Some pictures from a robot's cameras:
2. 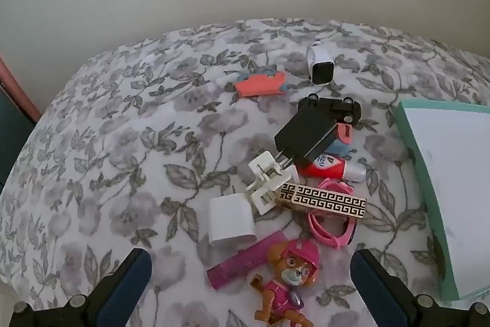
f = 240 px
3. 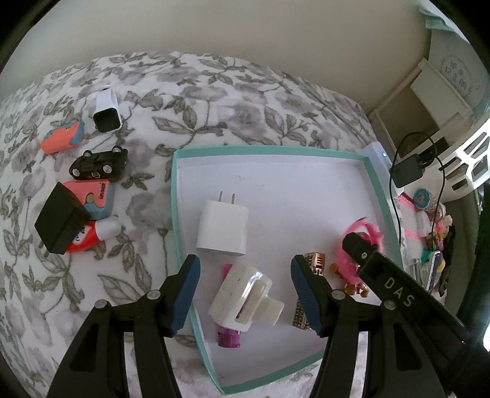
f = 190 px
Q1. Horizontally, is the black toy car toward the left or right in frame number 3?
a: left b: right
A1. a

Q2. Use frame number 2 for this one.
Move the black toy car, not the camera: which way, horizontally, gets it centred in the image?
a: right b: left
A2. b

